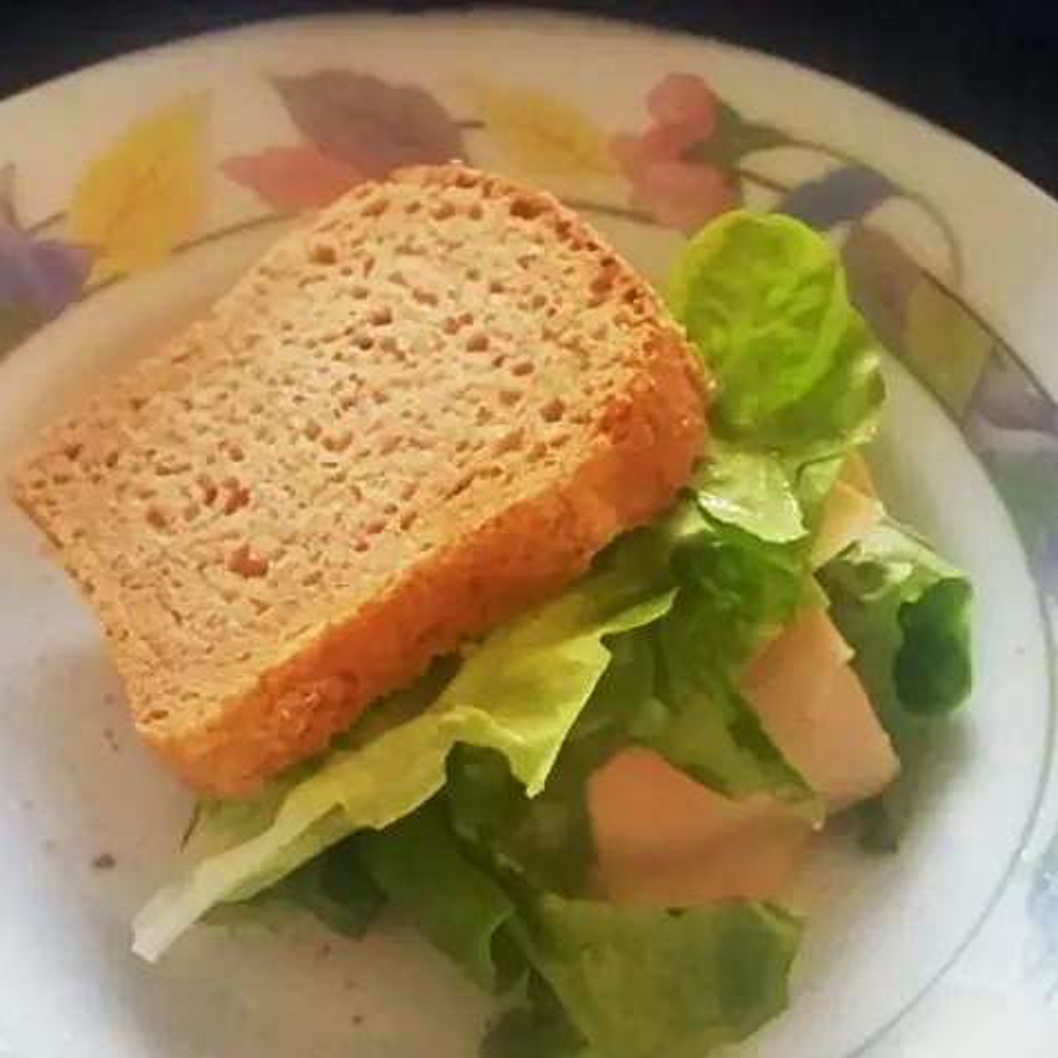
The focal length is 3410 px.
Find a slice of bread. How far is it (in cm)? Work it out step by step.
Pixel: (365, 461)
Edge pixels: (112, 641), (632, 274)
Span in pixels = √((632 - 112)² + (641 - 274)²) = 636 px
Actual span ≈ 9.4 cm
Depth = focal length × actual span / span in pixels = 3410 × 9.4 / 636 = 50.4 cm
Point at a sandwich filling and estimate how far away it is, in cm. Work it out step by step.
Pixel: (641, 721)
Edge pixels: (454, 961), (881, 381)
Span in pixels = √((881 - 454)² + (961 - 381)²) = 720 px
Actual span ≈ 10.4 cm
Depth = focal length × actual span / span in pixels = 3410 × 10.4 / 720 = 49.3 cm
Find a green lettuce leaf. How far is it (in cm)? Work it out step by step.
Pixel: (414, 747)
Edge pixels: (134, 930), (672, 587)
Span in pixels = √((672 - 134)² + (930 - 587)²) = 638 px
Actual span ≈ 9.1 cm
Depth = focal length × actual span / span in pixels = 3410 × 9.1 / 638 = 48.6 cm
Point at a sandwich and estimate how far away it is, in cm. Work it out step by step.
Pixel: (516, 607)
Edge pixels: (216, 307), (796, 947)
Span in pixels = √((796 - 216)² + (947 - 307)²) = 864 px
Actual span ≈ 12.6 cm
Depth = focal length × actual span / span in pixels = 3410 × 12.6 / 864 = 49.7 cm
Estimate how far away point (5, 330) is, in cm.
55.0
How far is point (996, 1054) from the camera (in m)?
0.468
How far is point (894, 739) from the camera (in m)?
0.509
